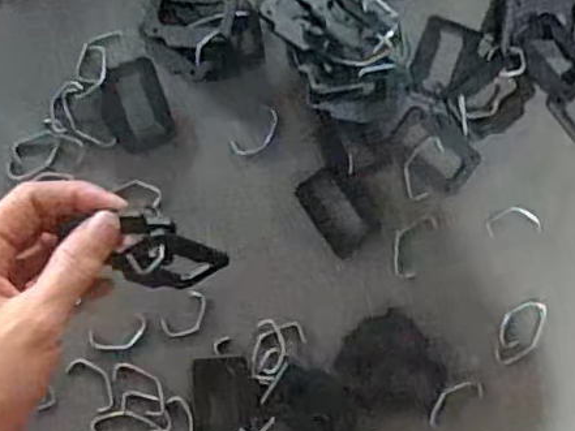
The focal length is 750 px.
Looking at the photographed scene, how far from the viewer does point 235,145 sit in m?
0.452

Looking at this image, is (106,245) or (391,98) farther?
(391,98)

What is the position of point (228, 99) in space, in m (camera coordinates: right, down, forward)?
(-0.035, -0.069, 0.451)

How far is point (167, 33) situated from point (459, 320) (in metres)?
0.245

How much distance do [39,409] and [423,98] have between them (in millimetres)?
293

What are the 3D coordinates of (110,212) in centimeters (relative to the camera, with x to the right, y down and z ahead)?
(-7.4, -0.1, 30.8)

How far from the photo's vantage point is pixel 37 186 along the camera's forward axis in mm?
302

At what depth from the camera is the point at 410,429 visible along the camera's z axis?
0.452 m

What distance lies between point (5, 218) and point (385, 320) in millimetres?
244

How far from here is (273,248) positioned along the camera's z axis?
0.449m

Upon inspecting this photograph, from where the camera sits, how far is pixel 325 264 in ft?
1.483

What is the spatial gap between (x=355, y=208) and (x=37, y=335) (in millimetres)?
228

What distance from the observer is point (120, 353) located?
1.431 feet

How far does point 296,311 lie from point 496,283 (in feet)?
0.404

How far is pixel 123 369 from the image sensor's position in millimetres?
436

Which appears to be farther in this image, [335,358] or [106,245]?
[335,358]

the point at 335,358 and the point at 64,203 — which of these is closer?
the point at 64,203

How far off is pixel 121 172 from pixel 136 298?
0.075 metres

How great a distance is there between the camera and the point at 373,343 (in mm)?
455

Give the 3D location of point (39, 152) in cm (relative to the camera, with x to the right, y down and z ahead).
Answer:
(-14.8, -3.8, 44.0)

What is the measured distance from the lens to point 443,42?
1.541 feet
